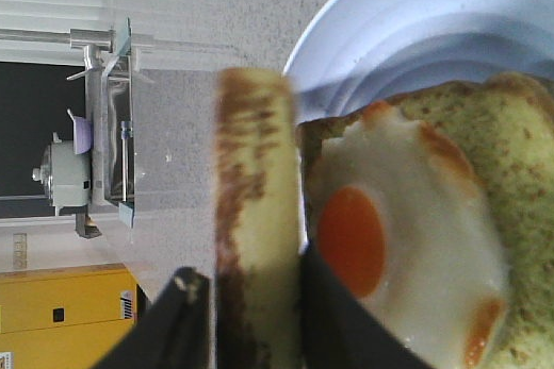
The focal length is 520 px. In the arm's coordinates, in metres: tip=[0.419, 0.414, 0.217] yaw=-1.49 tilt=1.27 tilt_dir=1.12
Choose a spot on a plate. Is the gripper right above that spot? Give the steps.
Plate: pixel (429, 18)
Spot straight below the gripper: (471, 292)
Gap right in the image ≈ -0.029 m
Gap up in the image ≈ 0.089 m
Image right, in the arm's axes = (cos(yaw), sin(yaw)) = (cos(-1.49), sin(-1.49)) = (0.081, -0.997)
Image up, in the arm's axes = (-sin(yaw), cos(yaw)) = (0.997, 0.081)
Move = gap right * image right + gap up * image up = -0.029 * (0.081, -0.997) + 0.089 * (0.997, 0.081) = (0.086, 0.036) m
Target = tip + move = (0.419, 0.414) + (0.086, 0.036) = (0.505, 0.450) m
Distance to move = sqrt(0.086^2 + 0.036^2) = 0.093 m
Lined up (within 0.02 m)? 0.093 >= 0.02, so no
